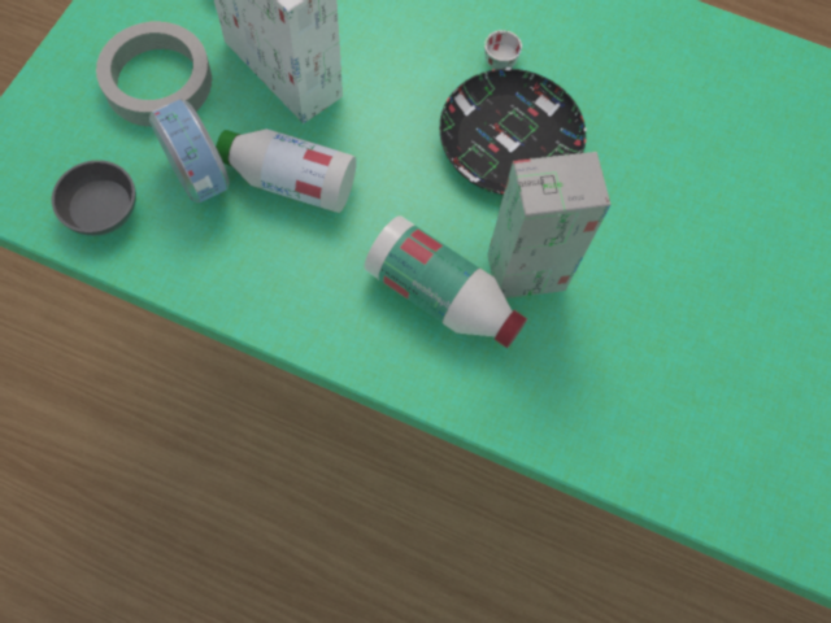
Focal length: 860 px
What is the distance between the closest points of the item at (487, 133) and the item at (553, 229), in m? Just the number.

0.046

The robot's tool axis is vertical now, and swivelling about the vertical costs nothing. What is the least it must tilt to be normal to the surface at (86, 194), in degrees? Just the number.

1

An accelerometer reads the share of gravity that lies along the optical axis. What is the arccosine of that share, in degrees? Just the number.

21

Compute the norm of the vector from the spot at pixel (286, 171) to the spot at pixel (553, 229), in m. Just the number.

0.244

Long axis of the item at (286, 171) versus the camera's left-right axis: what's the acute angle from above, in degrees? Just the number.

18

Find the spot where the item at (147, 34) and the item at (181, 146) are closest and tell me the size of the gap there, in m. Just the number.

0.022

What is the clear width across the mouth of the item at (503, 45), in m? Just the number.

0.033

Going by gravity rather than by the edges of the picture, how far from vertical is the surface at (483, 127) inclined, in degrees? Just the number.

90

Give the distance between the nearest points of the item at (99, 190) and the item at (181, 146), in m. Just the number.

0.036

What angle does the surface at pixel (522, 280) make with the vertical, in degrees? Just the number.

0

